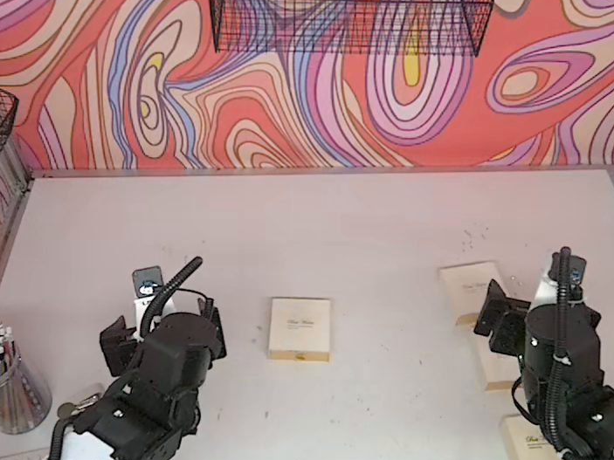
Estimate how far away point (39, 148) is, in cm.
121.5
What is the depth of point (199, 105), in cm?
115.4
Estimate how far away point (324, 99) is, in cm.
115.5
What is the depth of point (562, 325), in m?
0.63
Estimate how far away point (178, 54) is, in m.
1.07
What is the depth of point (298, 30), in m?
1.05
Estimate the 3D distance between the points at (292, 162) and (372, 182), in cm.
16.3
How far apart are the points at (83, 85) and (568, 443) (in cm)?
93.0
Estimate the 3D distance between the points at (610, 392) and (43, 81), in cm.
97.6
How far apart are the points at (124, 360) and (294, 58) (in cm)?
59.6
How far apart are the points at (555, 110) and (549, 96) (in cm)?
3.3
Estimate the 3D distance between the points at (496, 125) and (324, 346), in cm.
55.5
